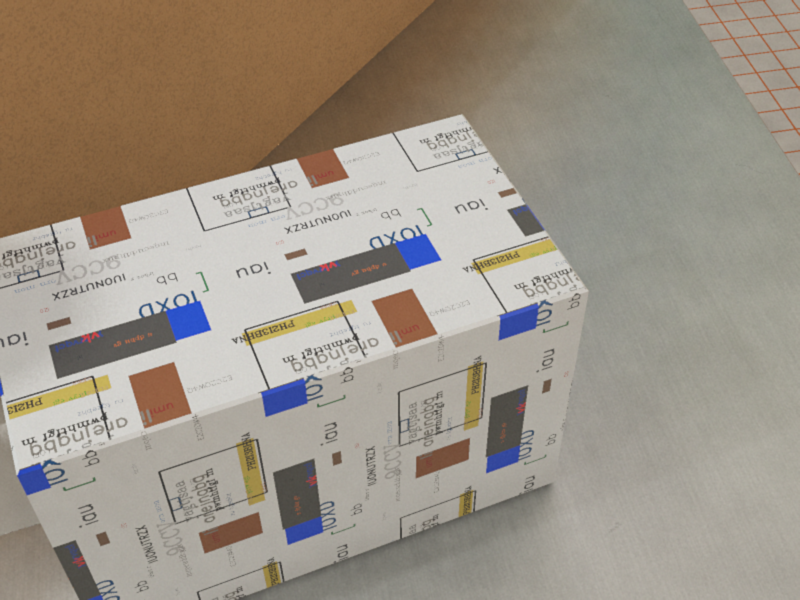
Q: In this image, is the box @ 285,365 over 100mm away from the camera?
A: Yes
Q: Where along the depth axis is the surface at 597,55, counting from the camera? Answer in a sentence.
A: From the lens, the surface at 597,55 is about 434mm away.
Q: Which one is deeper in the image, the surface at 47,92 or the surface at 308,29? Answer in a sentence.
A: Of the surface at 308,29 and the surface at 47,92, the more remote from the camera is the surface at 308,29.
Q: Give the depth of the surface at 580,219 relative to the camera. Answer in a sentence.
A: Measured from the camera, the surface at 580,219 is 371mm away.
Q: camera to the surface at 89,552 distance pls
Answer in a sentence.
A: From the viewpoint of this photo, the surface at 89,552 is 237mm away.
